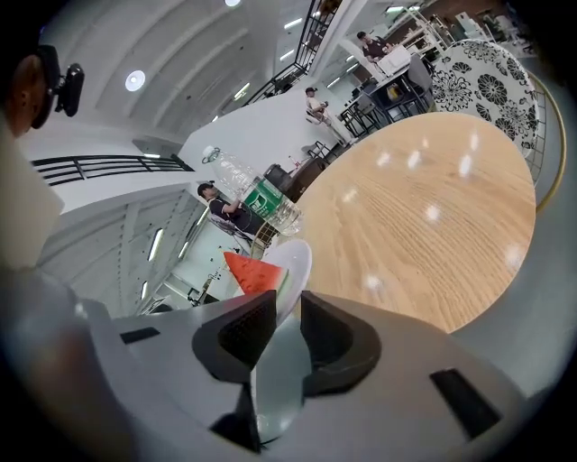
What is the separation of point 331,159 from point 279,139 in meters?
1.455

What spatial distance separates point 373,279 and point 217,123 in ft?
15.106

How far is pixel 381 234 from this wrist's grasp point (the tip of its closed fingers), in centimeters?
15.2

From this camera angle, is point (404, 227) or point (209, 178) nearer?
point (404, 227)

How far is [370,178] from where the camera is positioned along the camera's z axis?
0.259m

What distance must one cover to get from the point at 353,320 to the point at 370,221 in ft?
0.575

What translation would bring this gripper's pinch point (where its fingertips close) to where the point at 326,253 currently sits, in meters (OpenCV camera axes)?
(0.073, -0.006, 0.123)

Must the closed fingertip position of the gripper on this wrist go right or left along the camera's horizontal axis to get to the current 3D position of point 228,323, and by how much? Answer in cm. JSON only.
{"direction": "left", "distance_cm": 2.3}

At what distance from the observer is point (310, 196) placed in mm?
462

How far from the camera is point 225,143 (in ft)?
10.411

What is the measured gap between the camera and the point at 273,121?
3.108m

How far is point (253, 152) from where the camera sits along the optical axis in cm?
327.6

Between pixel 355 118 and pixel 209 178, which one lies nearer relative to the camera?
pixel 355 118

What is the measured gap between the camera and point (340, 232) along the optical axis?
0.777 ft

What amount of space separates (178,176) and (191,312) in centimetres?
372.6

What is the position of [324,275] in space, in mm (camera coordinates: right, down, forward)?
(55, 77, 201)

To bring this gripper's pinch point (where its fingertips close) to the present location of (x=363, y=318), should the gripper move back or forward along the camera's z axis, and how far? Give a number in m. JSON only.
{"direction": "back", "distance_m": 0.047}

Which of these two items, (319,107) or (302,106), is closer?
(319,107)

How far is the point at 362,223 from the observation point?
0.205m

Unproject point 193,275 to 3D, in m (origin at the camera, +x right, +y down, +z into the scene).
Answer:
(-4.209, 2.186, 5.138)

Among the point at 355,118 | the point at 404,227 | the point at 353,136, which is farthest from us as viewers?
the point at 353,136

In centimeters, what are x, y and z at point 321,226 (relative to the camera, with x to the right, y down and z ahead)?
(7.2, 0.0, 29.7)

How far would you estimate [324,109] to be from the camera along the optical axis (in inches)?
102.39

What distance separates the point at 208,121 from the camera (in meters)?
4.011

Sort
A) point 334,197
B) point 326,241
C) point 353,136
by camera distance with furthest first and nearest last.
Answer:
point 353,136, point 334,197, point 326,241

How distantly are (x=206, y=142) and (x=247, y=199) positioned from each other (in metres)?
4.244

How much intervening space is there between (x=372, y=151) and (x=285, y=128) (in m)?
3.719
